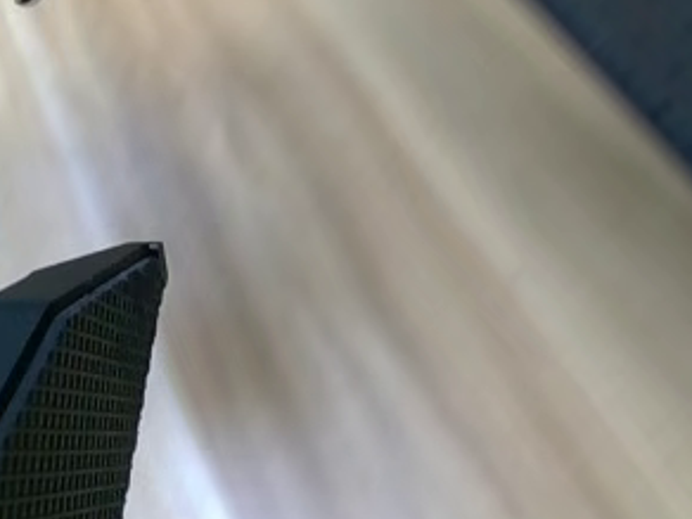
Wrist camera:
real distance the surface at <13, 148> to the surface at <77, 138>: 2.8 cm.
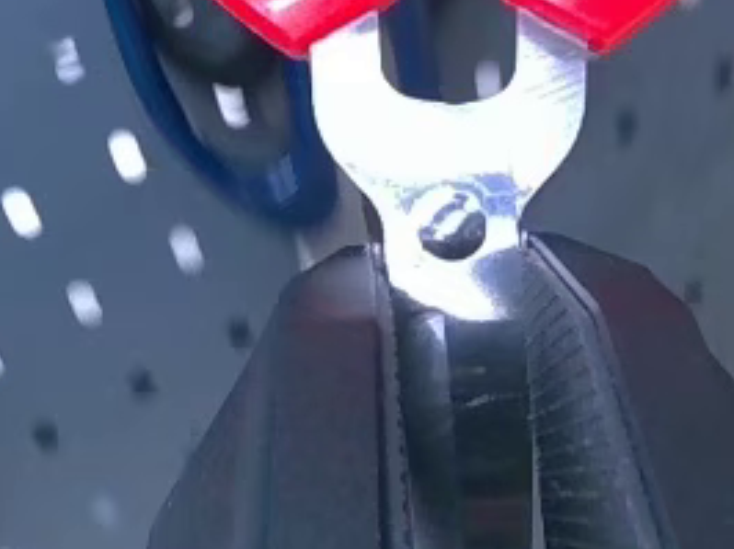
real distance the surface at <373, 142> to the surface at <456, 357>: 2.0 cm.
